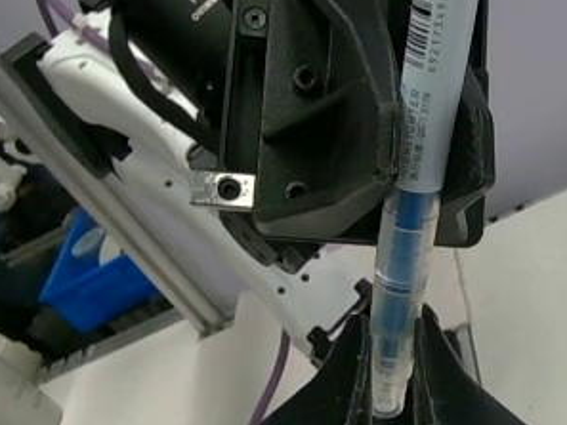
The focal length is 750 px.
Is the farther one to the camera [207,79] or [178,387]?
[178,387]

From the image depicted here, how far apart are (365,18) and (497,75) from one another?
596 millimetres

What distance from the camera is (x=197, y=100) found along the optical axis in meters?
0.288

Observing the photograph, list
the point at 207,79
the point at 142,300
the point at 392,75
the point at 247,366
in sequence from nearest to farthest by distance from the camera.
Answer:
the point at 392,75, the point at 207,79, the point at 247,366, the point at 142,300

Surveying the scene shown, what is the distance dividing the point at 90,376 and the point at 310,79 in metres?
0.849

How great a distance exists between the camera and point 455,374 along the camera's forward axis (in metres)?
0.106

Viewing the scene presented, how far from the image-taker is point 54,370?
1059 millimetres

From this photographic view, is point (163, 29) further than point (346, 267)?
No

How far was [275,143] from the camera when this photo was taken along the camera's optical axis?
7.25 inches

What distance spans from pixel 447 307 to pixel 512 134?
19.5 centimetres

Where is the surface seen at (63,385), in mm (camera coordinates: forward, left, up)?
(990, 272, -219)

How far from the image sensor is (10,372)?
0.892 metres

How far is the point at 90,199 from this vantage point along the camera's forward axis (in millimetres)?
801

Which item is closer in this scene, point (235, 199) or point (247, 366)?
point (235, 199)

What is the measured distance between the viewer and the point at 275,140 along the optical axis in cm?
18.4

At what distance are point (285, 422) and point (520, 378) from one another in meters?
0.534

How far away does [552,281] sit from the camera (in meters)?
0.637

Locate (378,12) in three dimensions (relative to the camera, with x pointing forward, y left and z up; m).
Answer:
(0.156, -0.020, 0.042)

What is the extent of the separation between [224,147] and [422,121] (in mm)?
102

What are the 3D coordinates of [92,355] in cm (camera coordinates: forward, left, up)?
(101.3, 24.2, -18.5)

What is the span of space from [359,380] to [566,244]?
1.964 feet

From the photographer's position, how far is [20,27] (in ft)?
2.387

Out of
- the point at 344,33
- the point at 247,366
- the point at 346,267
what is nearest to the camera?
the point at 344,33
